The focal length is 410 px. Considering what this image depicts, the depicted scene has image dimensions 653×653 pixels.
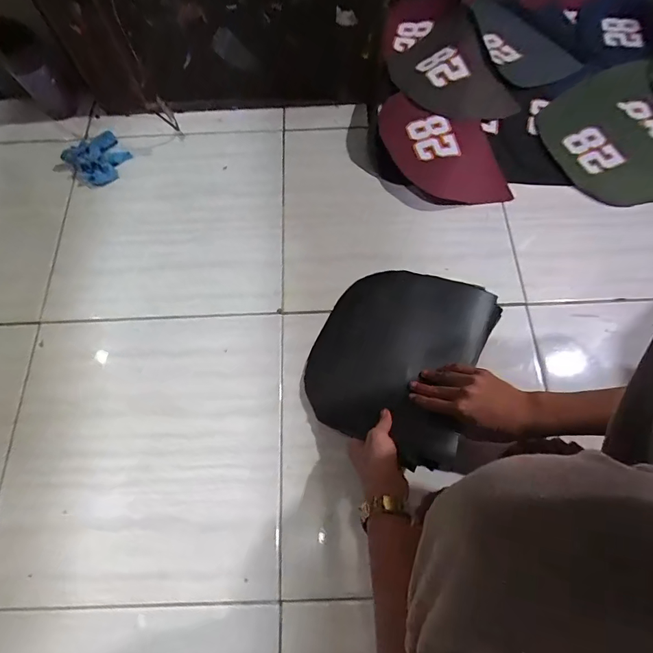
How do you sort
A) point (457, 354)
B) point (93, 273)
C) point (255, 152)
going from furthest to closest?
point (255, 152) → point (93, 273) → point (457, 354)

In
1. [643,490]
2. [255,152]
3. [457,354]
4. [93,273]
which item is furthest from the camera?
[255,152]

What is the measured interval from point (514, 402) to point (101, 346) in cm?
60.7

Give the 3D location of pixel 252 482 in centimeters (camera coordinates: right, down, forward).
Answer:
(-10.5, 22.1, 58.0)

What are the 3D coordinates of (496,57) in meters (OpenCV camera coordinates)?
(0.357, -0.562, 0.858)

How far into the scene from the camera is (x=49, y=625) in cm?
51.6

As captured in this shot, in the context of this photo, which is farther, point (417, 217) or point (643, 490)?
point (417, 217)

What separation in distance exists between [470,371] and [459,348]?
0.09 m

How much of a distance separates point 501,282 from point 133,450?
2.084 ft

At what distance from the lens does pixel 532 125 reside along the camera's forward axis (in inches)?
31.07

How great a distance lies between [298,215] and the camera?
0.72 meters

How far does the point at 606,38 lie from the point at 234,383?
1046 millimetres

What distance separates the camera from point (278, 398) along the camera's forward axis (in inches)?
24.35

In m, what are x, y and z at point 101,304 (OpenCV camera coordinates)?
(-0.375, -0.037, 0.685)

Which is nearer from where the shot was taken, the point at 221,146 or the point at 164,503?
the point at 164,503

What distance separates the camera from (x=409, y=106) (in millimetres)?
773

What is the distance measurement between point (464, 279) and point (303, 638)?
1.826ft

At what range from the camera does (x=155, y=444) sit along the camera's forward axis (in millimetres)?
599

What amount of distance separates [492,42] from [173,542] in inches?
42.27

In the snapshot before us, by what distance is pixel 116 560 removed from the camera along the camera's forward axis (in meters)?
0.54

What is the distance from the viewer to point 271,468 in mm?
587

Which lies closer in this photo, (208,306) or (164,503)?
(164,503)

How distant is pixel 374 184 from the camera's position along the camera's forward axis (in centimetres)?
76.6
